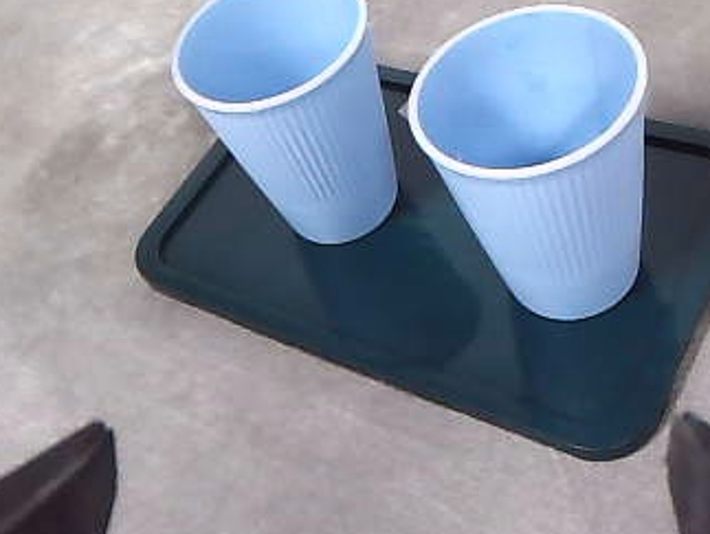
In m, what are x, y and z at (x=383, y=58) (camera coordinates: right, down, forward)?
(0.015, -0.112, 0.527)

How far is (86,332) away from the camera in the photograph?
1.561 feet

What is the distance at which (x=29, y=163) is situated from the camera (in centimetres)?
56.0

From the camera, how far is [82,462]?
112mm

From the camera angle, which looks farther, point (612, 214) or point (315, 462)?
point (315, 462)

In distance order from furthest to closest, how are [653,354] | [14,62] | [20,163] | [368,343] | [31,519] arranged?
[14,62], [20,163], [368,343], [653,354], [31,519]

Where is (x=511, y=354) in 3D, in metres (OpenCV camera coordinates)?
(0.063, 0.035, 0.398)

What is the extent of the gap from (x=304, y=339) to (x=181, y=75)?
12.3 centimetres

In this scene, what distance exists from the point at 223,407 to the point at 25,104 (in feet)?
0.88

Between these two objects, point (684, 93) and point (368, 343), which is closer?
point (368, 343)

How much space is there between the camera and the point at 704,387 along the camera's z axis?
37.1cm

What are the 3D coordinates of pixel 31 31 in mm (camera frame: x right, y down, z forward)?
(-207, -151, 638)

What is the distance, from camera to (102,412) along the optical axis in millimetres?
447

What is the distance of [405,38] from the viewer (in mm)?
530

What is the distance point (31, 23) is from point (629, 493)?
1.584ft

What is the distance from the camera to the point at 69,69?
0.60 m

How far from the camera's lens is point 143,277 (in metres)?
0.48

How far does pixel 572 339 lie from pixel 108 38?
0.36m

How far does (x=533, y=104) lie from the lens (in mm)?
385

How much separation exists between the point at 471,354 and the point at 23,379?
213 millimetres

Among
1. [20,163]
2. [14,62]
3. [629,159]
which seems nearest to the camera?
[629,159]

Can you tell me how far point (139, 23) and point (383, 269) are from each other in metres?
0.27

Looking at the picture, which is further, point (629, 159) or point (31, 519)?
point (629, 159)
